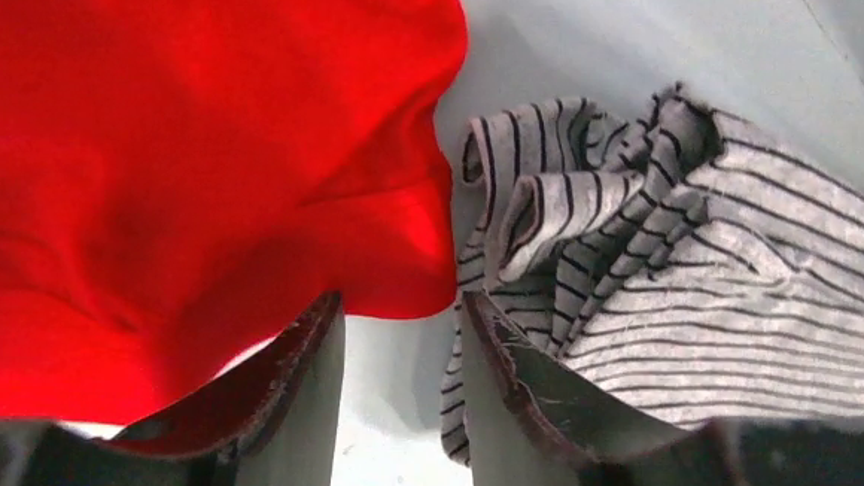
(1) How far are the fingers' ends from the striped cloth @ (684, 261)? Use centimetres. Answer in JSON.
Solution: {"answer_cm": 6.6}
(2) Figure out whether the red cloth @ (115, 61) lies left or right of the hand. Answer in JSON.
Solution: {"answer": "left"}
